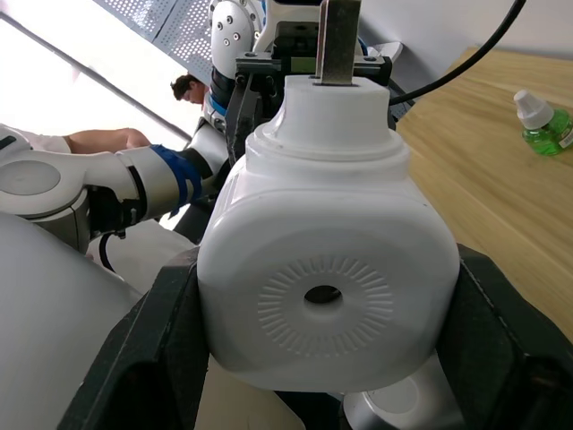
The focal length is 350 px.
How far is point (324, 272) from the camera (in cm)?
7.3
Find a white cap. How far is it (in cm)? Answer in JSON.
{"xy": [535, 112], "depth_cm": 36.4}
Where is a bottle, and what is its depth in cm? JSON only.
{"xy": [548, 132], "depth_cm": 37.4}
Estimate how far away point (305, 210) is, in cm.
6.7
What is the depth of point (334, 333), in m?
0.081
